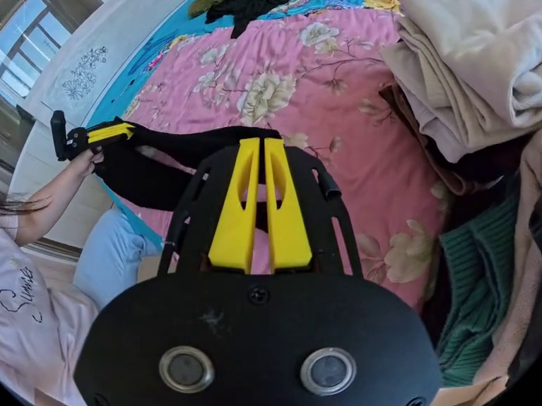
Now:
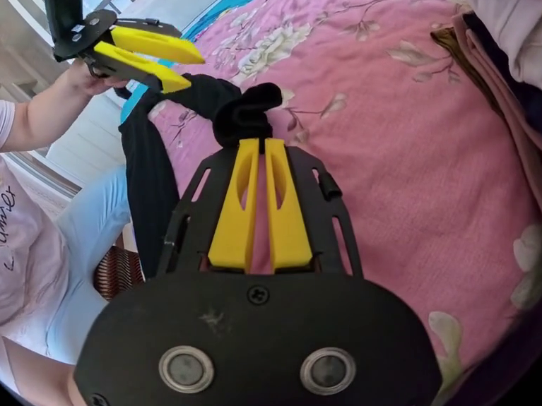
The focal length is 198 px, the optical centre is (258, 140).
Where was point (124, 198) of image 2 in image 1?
[131, 240]
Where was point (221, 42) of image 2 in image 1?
[198, 78]
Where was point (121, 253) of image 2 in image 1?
hidden
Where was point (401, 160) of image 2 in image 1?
[375, 167]
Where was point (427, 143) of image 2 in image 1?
[385, 158]
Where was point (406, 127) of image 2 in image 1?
[374, 151]
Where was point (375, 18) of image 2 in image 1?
[343, 77]
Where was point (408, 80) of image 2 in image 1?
[369, 125]
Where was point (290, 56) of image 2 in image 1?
[288, 105]
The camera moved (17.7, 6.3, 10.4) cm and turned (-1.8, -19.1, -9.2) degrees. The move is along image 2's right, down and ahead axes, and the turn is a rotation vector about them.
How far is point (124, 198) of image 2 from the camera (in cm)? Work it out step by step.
Same point in image 1: (131, 240)
Lens distortion: too large to triangulate
Estimated depth ≈ 55.9 cm
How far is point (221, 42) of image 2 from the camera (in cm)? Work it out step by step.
Same point in image 1: (198, 78)
Lens distortion: too large to triangulate
Estimated depth ≈ 60.6 cm
